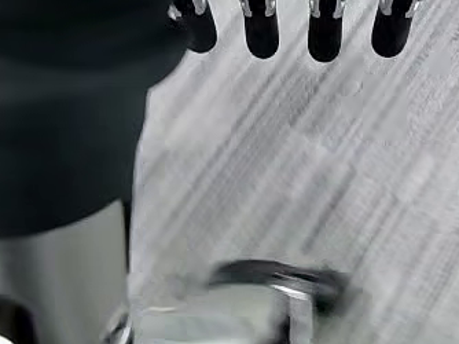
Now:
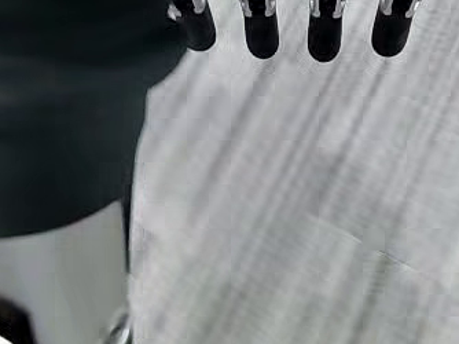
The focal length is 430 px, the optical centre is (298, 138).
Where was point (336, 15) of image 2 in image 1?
on the gripper
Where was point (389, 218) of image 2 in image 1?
[360, 136]
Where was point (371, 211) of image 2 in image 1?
[345, 129]
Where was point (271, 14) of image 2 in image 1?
on the gripper
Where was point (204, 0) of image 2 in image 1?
on the gripper
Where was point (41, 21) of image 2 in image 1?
on the gripper
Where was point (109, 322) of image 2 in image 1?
on the gripper
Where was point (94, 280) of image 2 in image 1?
on the gripper
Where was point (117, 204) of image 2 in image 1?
on the gripper
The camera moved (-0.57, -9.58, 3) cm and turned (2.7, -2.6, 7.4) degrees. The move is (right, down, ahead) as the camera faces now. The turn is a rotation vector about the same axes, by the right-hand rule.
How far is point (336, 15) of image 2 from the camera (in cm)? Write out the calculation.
In image 1: it moves with the camera, so can't triangulate
Estimated depth: about 20.2 cm
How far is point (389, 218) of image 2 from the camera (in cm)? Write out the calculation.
In image 1: (360, 136)
Lens distortion: small
With the camera's turn undone = (360, 136) rotated by (-2.7, 2.6, -7.4) degrees = (381, 147)
Disparity in y = 147 - 218 = -71 px
Pixels from centre = 147 - 138 = 9 px
Depth = (focal length * move down - pixels from centre * move ahead) / disparity = (430 * (-9.58) - 9 * 3) / (-71) = (-4119.4 - 27) / (-71) = -4146.4 / (-71) = 58.4 cm
